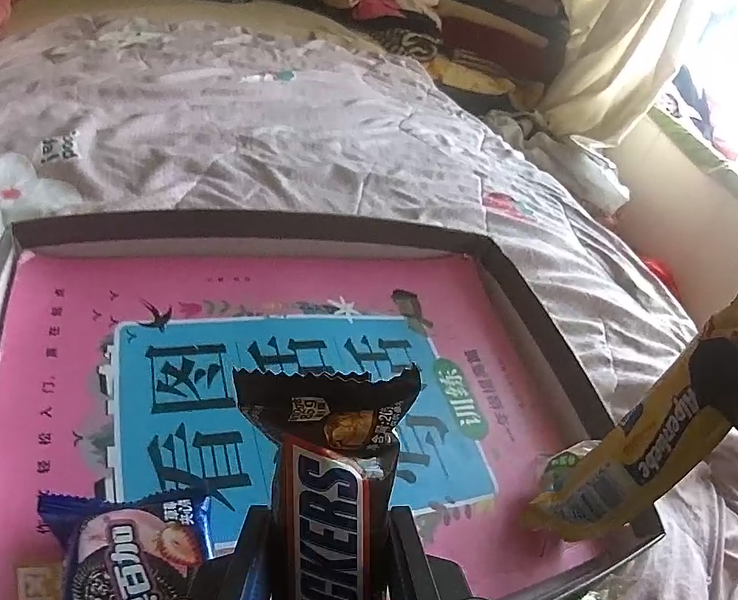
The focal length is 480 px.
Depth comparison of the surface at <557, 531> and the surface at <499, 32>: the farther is the surface at <499, 32>.
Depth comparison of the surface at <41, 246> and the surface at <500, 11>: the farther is the surface at <500, 11>.
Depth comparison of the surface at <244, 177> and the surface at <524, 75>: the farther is the surface at <524, 75>.
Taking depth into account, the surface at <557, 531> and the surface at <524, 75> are 1873 millimetres apart.
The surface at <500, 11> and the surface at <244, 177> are 1681 millimetres apart.
